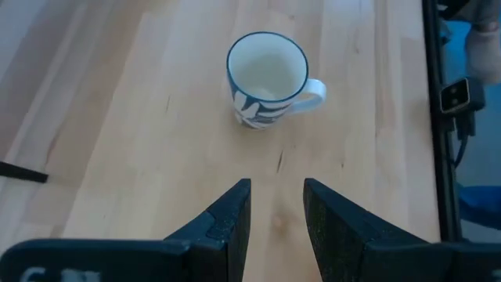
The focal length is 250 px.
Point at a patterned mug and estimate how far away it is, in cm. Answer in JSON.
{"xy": [267, 63], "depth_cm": 30.4}
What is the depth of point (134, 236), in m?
0.29
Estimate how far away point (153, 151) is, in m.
0.33
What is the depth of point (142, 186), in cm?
31.4
